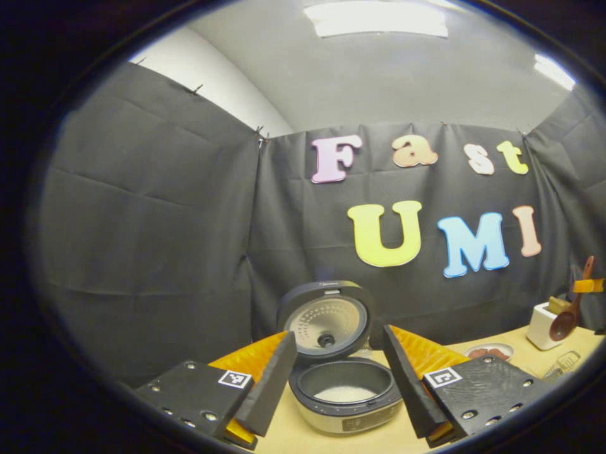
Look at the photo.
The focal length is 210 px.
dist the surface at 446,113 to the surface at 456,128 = 1.48 m
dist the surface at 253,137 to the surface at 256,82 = 1.79 m
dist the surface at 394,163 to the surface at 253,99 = 2.18 m
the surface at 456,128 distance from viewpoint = 0.90 m
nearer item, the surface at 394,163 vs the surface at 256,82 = the surface at 394,163
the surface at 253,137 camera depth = 1.32 m
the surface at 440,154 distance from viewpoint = 0.89 m
